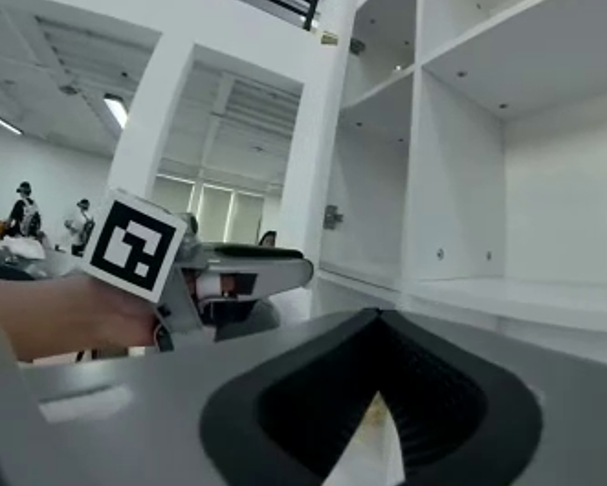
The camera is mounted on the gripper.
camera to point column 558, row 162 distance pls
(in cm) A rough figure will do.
31 cm
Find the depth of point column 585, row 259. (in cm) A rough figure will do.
27 cm
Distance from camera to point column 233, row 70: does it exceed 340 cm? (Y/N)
N
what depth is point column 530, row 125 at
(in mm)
344 mm
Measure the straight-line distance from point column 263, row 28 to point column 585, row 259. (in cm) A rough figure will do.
199 cm
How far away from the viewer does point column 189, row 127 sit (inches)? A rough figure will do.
112 in
